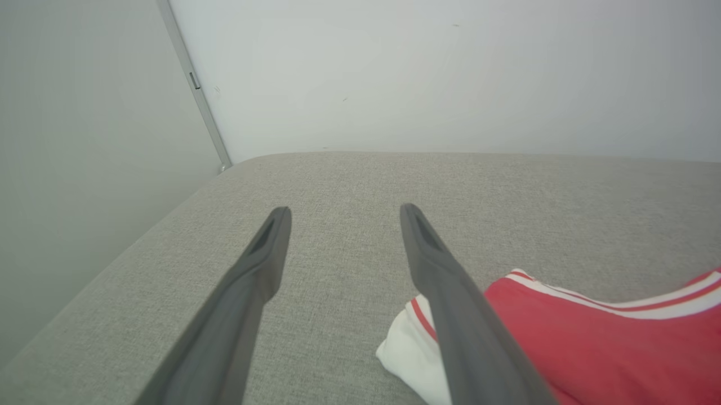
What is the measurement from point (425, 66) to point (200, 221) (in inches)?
17.84

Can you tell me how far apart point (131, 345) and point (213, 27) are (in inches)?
23.52

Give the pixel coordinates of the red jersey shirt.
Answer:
[591,349]

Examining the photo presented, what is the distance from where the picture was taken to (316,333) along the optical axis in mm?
191

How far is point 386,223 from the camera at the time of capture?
0.907ft

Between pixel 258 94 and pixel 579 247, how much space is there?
632 millimetres

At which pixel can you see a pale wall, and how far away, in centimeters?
(450,72), 50.8 centimeters

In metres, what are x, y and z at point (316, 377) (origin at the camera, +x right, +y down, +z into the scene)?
(-0.026, 0.114, 0.168)

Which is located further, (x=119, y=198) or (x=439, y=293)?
(x=119, y=198)

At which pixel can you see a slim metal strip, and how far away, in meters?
(196,89), 0.626 meters

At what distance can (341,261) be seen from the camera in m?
0.242

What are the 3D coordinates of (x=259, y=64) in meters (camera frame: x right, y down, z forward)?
(-0.213, -0.275, 0.584)

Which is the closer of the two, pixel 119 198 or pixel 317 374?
pixel 317 374

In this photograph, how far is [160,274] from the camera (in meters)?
0.260

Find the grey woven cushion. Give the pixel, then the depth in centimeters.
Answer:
(348, 180), 36.4 centimeters

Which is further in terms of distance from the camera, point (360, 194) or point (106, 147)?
point (106, 147)

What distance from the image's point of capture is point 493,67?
1.594ft

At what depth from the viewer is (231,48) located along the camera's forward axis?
0.577 meters

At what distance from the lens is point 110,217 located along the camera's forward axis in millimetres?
461

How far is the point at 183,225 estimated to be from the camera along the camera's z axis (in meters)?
0.329

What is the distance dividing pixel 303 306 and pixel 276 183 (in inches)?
8.29
